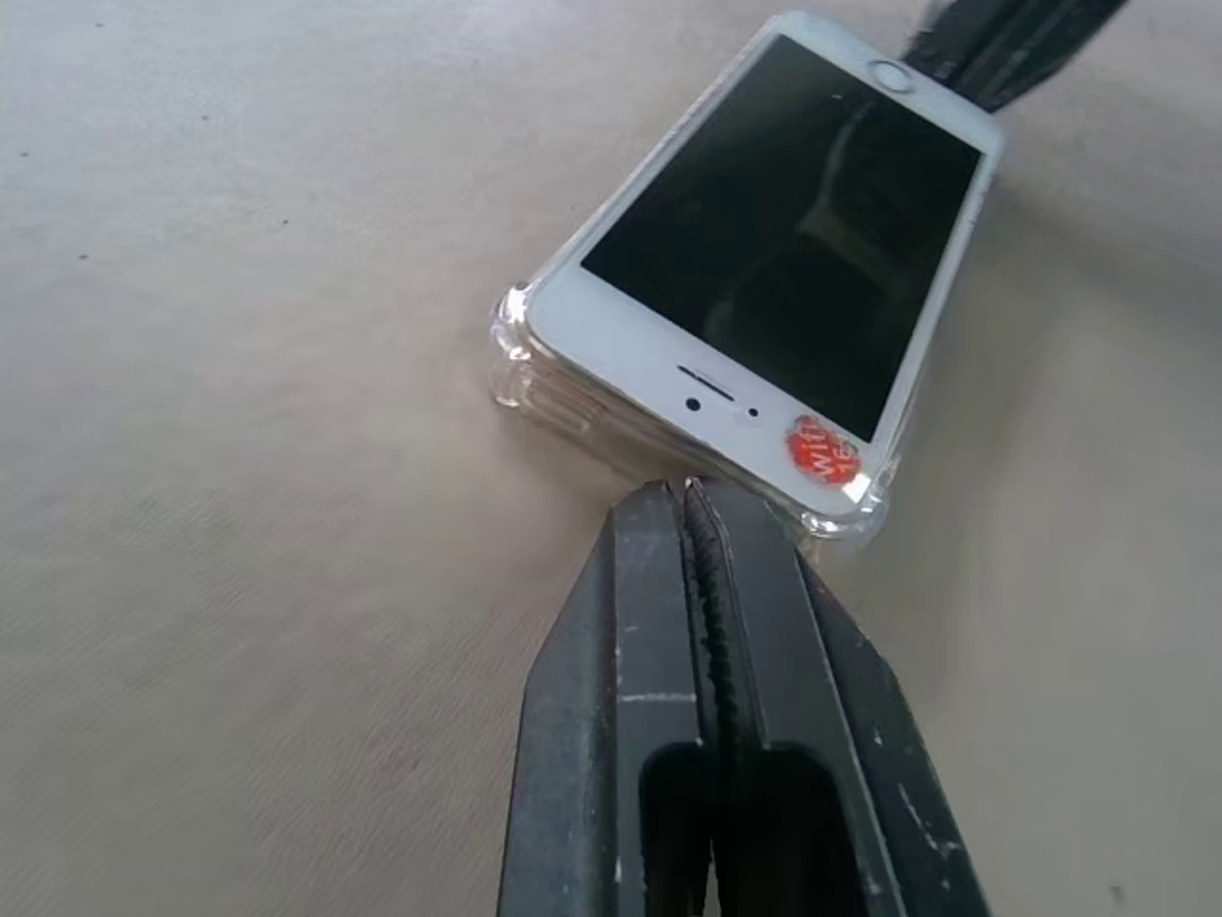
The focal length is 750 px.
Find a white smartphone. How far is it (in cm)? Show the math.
Location: (791, 335)
Edges: (646, 161), (932, 331)
Span in the image = sqrt((932 - 646)^2 + (331 - 161)^2) = 333 px
Actual span: about 5.7 cm
Depth = focal length * actual span / span in the image = 750 * 5.7 / 333 = 12.8 cm
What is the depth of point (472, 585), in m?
0.096
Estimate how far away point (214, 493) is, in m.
0.094
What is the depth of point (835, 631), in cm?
6.6
